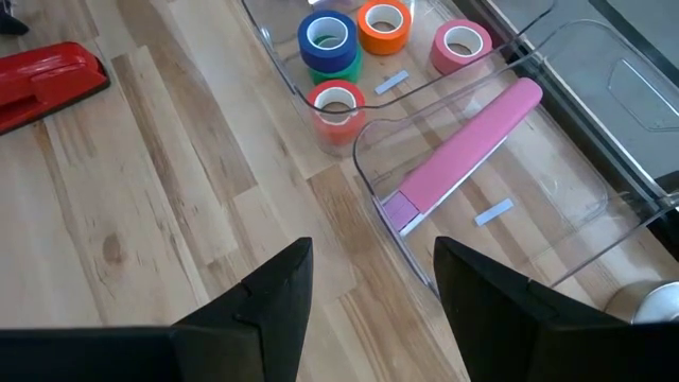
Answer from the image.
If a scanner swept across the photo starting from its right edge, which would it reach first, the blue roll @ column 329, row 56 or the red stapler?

the blue roll

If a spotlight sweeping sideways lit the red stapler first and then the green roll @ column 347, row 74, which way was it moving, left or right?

right

